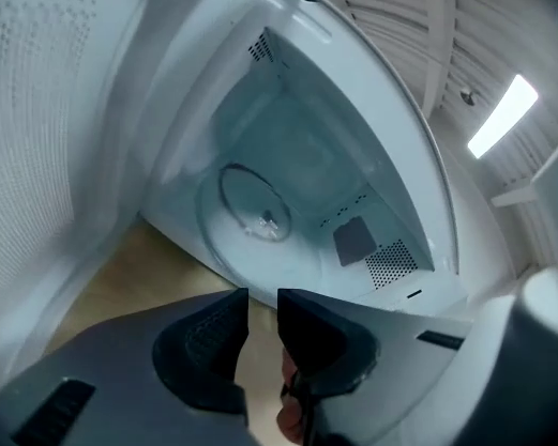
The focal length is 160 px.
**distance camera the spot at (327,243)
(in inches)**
Looks like 13.5 in.

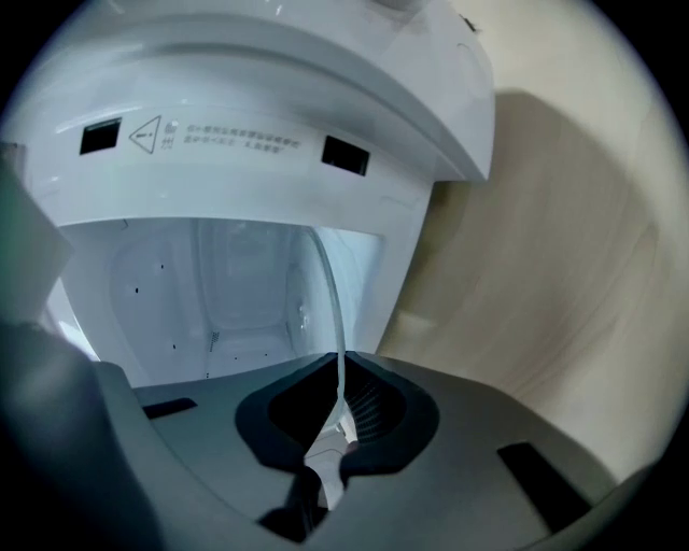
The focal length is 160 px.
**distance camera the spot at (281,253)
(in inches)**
Looks like 12.1 in.

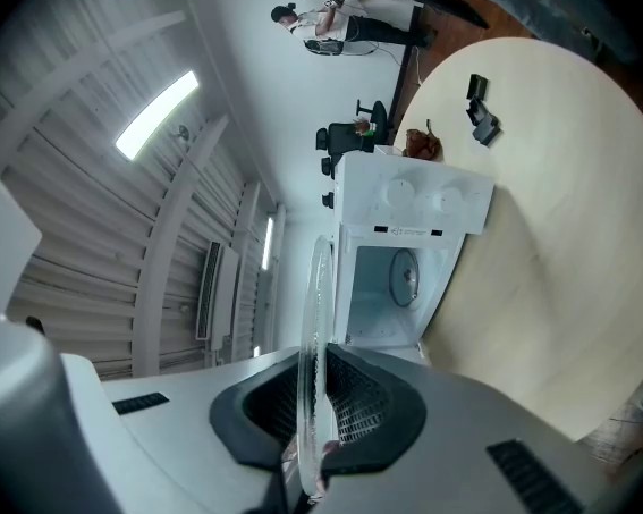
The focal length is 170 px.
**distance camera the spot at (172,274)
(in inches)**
Looks like 71.6 in.

